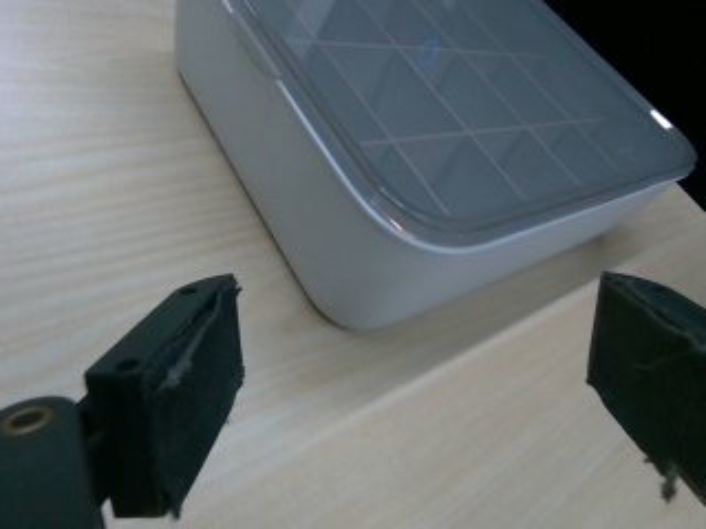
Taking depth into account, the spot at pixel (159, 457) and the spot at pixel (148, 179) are 202 mm apart.
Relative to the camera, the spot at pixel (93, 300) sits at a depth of 196 mm.
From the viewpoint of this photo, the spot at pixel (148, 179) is 242 mm away.
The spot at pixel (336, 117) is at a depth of 192 mm.
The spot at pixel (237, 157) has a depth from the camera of 256 mm.
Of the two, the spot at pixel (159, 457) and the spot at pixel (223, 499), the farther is the spot at pixel (223, 499).
